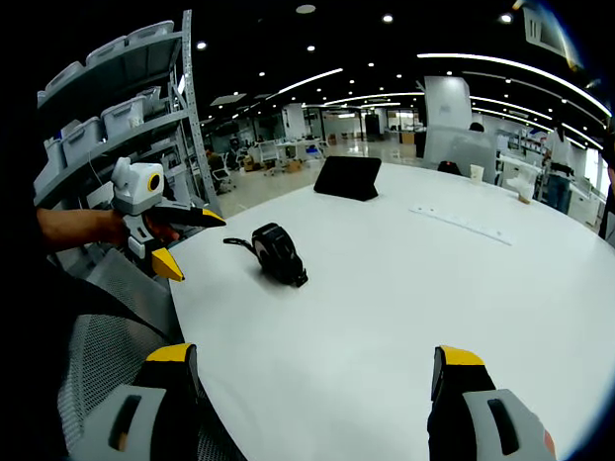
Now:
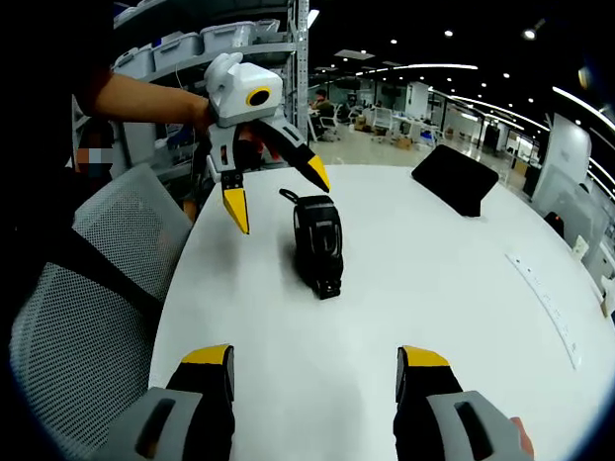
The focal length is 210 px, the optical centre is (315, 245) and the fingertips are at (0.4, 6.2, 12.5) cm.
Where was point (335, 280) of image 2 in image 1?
[301, 270]
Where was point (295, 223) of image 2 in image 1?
[256, 249]
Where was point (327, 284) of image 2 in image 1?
[297, 275]
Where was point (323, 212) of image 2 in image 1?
[276, 231]
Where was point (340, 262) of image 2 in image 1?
[299, 258]
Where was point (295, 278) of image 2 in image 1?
[271, 284]
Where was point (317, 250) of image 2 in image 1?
[283, 256]
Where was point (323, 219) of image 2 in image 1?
[278, 235]
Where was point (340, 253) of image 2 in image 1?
[296, 254]
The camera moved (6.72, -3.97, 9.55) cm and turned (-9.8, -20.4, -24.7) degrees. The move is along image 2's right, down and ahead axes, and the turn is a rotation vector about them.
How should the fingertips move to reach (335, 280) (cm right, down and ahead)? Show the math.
Same point in image 1: (301, 270)
Lens distortion: small
With the camera's turn undone = (301, 270) rotated by (9.8, 20.4, 24.7) degrees = (373, 243)
Disparity in x = 373 - 335 = 38 px
Pixels from centre = 373 - 315 = 58 px
Depth = (focal length * move right - pixels from centre * move ahead) / disparity = (210 * 6.72 - 58 * 9.55) / 38 = (1411.2 - 553.9) / 38 = 857.3 / 38 = 22.6 cm
Right of the camera = (x - centre x) * depth / focal length = (335 - 315) * 22.6 / 210 = 2.2 cm
Down from the camera = (y - centre y) * depth / focal length = (280 - 245) * 22.6 / 210 = 3.8 cm
From the fingertips = (right, down, depth) - fingertips = (2.2, 3.8, 22.6) - (0.4, 6.2, 12.5) = (1.8, -2.4, 10.1) cm
Is that point where the fingertips would close? no
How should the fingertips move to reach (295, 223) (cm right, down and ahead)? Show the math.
Same point in image 1: (256, 249)
Lens distortion: small
With the camera's turn undone = (256, 249) rotated by (9.8, 20.4, 24.7) degrees = (341, 205)
Disparity in x = 341 - 295 = 46 px
Pixels from centre = 341 - 315 = 26 px
Depth = (focal length * move right - pixels from centre * move ahead) / disparity = (210 * 6.72 - 26 * 9.55) / 46 = (1411.2 - 248.3) / 46 = 1162.9 / 46 = 25.3 cm
Right of the camera = (x - centre x) * depth / focal length = (295 - 315) * 25.3 / 210 = -2.4 cm
Down from the camera = (y - centre y) * depth / focal length = (223 - 245) * 25.3 / 210 = -2.7 cm
From the fingertips = (right, down, depth) - fingertips = (-2.4, -2.7, 25.3) - (0.4, 6.2, 12.5) = (-2.8, -8.9, 12.8) cm
Is that point where the fingertips would close? no
